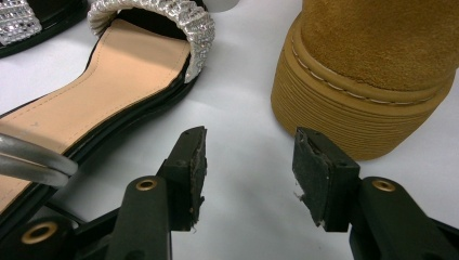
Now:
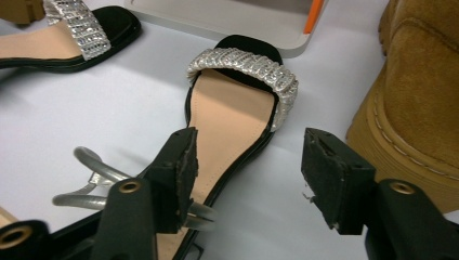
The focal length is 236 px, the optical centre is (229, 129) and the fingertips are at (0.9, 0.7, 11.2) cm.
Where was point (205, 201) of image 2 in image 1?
[65, 151]
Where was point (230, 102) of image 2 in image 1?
[139, 53]
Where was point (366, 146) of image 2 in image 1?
[284, 81]
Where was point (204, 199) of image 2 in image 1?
[64, 149]
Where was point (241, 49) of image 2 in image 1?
out of view
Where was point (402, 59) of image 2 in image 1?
out of view
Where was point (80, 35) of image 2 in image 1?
out of view
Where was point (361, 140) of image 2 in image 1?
[280, 77]
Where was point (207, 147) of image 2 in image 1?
[95, 97]
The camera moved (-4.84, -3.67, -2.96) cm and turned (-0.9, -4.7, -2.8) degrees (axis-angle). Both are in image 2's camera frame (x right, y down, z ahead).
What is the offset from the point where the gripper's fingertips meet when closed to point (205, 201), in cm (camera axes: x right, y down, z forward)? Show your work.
Match in image 1: (65, 151)
Lens distortion: small
With the camera's turn undone = (65, 151) rotated by (0.9, 4.7, 2.8) degrees = (92, 139)
Parallax in x = 92 - 205 = -113 px
Pixels from centre = 92 - 229 = -137 px
Depth = (focal length * move right - pixels from centre * move ahead) / parallax = (236 * (-4.84) - (-137) * (-2.96)) / (-113) = (-1142.24 - 405.52) / (-113) = -1547.76 / (-113) = 13.7 cm
Right of the camera = (x - centre x) * depth / focal length = (205 - 229) * 13.7 / 236 = -1.4 cm
Down from the camera = (y - centre y) * depth / focal length = (201 - 129) * 13.7 / 236 = 4.2 cm
Offset = (right, down, depth) - fingertips = (-1.4, 4.2, 13.7) - (0.9, 0.7, 11.2) = (-2.3, 3.5, 2.5) cm
Would closing now pinch that exact spot? no
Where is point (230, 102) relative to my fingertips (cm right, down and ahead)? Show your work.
Match in image 1: (139, 53)
Lens distortion: small
With the camera's turn undone = (139, 53) rotated by (0.9, 4.7, 2.8) degrees = (164, 47)
Parallax in x = 164 - 230 = -66 px
Pixels from centre = 164 - 229 = -65 px
Depth = (focal length * move right - pixels from centre * move ahead) / parallax = (236 * (-4.84) - (-65) * (-2.96)) / (-66) = (-1142.24 - 192.4) / (-66) = -1334.64 / (-66) = 20.2 cm
Right of the camera = (x - centre x) * depth / focal length = (230 - 229) * 20.2 / 236 = 0.1 cm
Down from the camera = (y - centre y) * depth / focal length = (102 - 129) * 20.2 / 236 = -2.3 cm
Offset = (right, down, depth) - fingertips = (0.1, -2.3, 20.2) - (0.9, 0.7, 11.2) = (-0.8, -3.0, 9.0) cm
Would closing now pinch that exact spot? no
